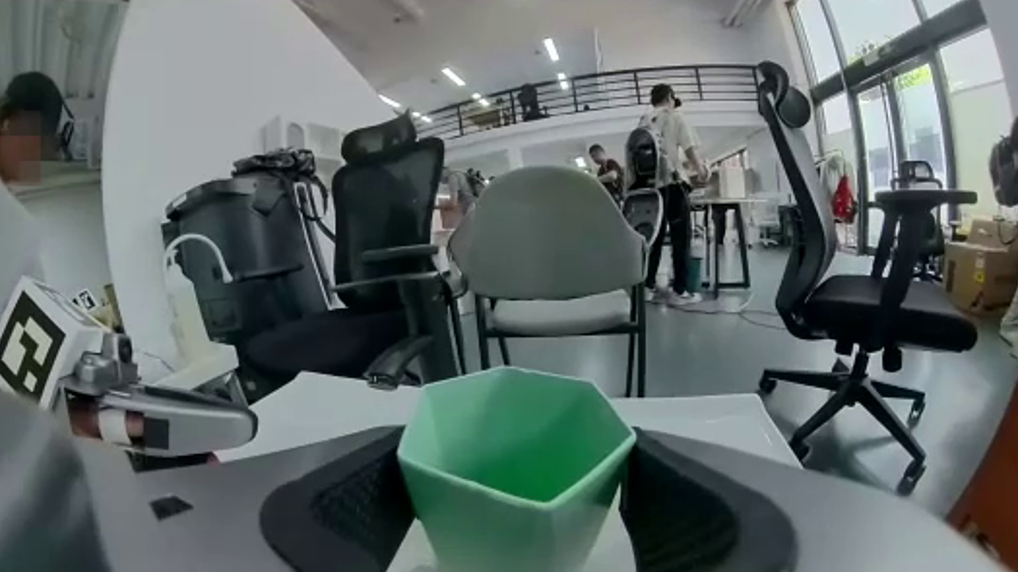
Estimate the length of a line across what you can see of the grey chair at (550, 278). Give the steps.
Real span ~ 44.2 cm
Opposite edges: (463, 276), (645, 281)
Apparent span = sqrt((645 - 463)**2 + (281 - 276)**2) = 182 px
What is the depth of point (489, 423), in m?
0.110
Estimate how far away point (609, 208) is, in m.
0.555
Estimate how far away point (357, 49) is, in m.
4.394
